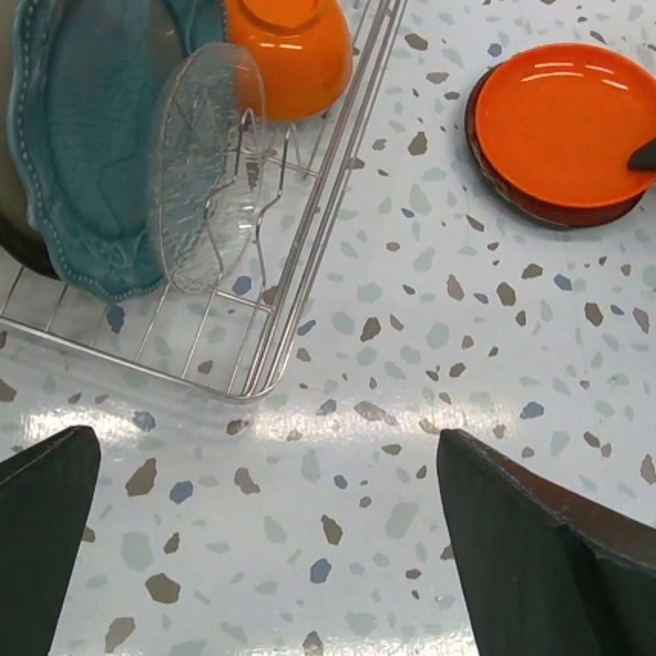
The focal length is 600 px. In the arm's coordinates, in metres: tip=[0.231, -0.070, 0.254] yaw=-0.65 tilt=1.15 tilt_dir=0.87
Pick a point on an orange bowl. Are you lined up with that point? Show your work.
Orange bowl: at (284, 16)
Where the gripper would land if lowered straight down: (235, 496)
Offset right in the picture ≈ 0.017 m
Offset up in the picture ≈ 0.301 m
Picture right, in the arm's axes = (cos(yaw), sin(yaw)) = (cos(-0.65), sin(-0.65)) = (0.796, -0.605)
Picture up, in the arm's axes = (-sin(yaw), cos(yaw)) = (0.605, 0.796)
Move = offset right · picture right + offset up · picture up = 0.017 · (0.796, -0.605) + 0.301 · (0.605, 0.796) = (0.196, 0.229) m
Goal = tip + move = (0.231, -0.070) + (0.196, 0.229) = (0.427, 0.159) m
Length of the move = √(0.196² + 0.229²) = 0.301 m
Lined up (within 0.02 m)? 0.301 ≥ 0.02, so no
